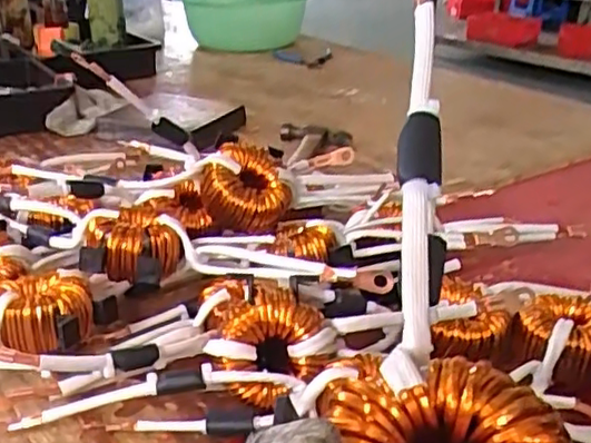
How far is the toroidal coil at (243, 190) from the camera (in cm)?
60.9
